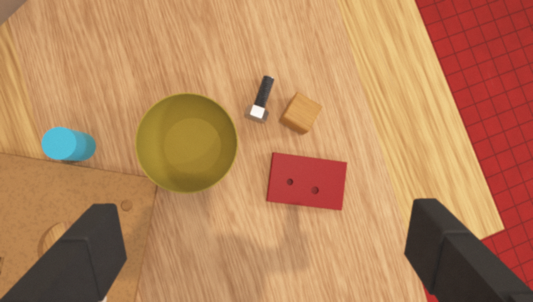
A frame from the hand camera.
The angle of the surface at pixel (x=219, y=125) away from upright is 41°.
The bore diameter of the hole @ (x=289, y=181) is 6mm.
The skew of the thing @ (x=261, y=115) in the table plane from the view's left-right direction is 71°.
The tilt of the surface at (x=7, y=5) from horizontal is 90°.
